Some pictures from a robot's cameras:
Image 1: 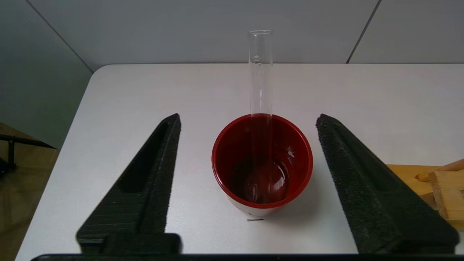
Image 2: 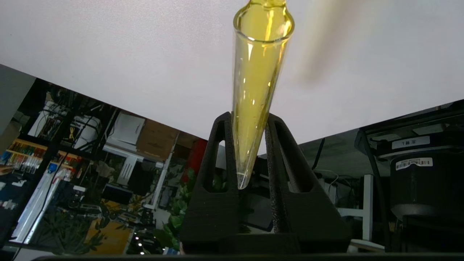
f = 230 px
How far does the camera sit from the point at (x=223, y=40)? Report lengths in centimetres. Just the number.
20.1
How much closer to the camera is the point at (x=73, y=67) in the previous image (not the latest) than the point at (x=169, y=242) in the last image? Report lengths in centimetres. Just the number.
186.9
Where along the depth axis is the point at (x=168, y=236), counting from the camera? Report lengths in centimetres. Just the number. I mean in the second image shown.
229.8
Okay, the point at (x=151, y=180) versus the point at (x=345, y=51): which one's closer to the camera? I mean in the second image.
point at (x=345, y=51)
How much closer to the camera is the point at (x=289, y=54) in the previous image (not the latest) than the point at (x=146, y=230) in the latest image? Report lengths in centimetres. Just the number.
230.3
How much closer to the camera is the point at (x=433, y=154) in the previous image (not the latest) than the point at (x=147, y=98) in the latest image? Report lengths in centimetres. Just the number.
8.3
